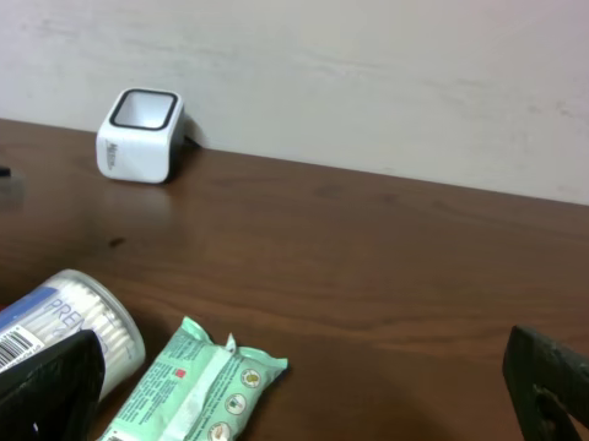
**Question:** Which one is closer up, pixel 346,20 or pixel 333,154?
**Answer:** Pixel 346,20

**Question:** What is the distance between pixel 243,270 and pixel 333,154, measured point to point? Roughly is fine.
**Answer:** ~289 mm

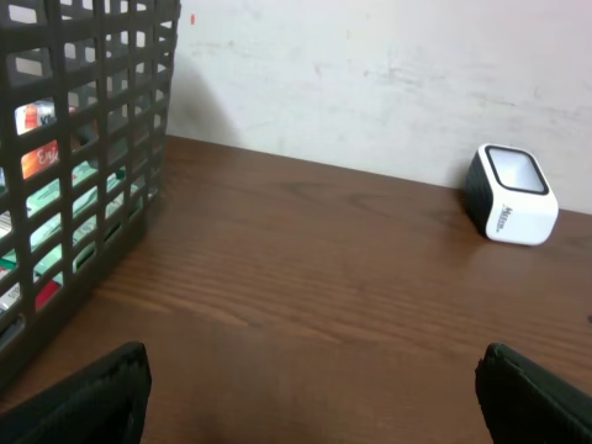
**Question:** Which one is closer up, pixel 405,389 or pixel 387,82?
**Answer:** Pixel 405,389

**Question:** What is the distance between pixel 387,82 and pixel 405,389, measured point to point? Roughly is fine.
**Answer:** ~414 mm

